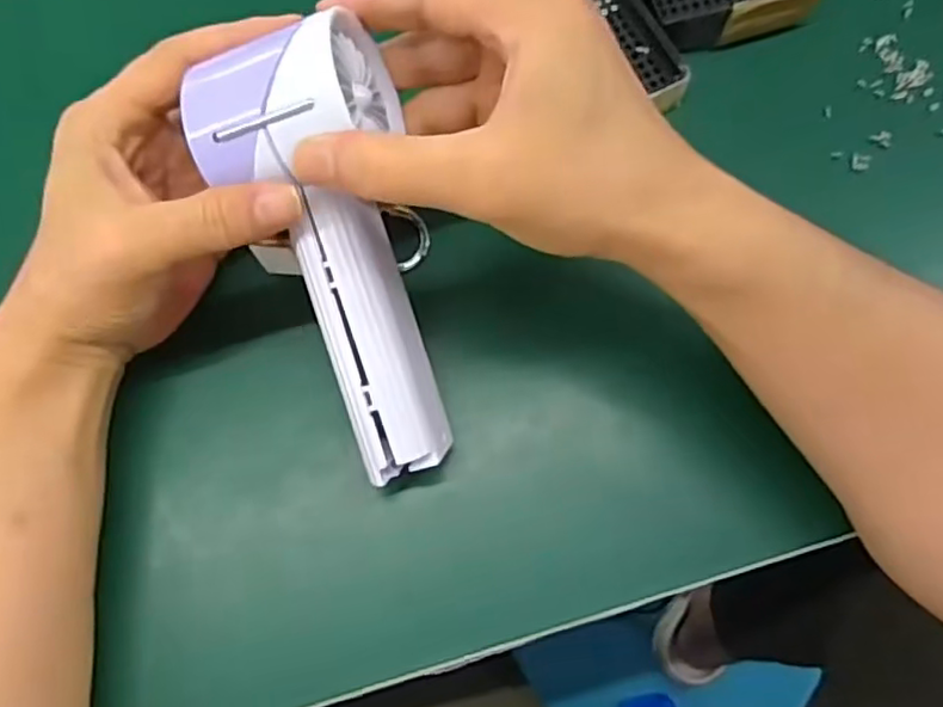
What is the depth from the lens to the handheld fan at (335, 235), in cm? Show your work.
Opposite edges: (256, 38), (441, 463)
True span across the line of sight ≈ 17.5 cm
Span in the image = √((441 - 256)² + (463 - 38)²) = 464 px
Focal length ≈ 740 px
Distance from the camera = focal length × true span / span in the image = 740 × 17.5 / 464 = 27.9 cm
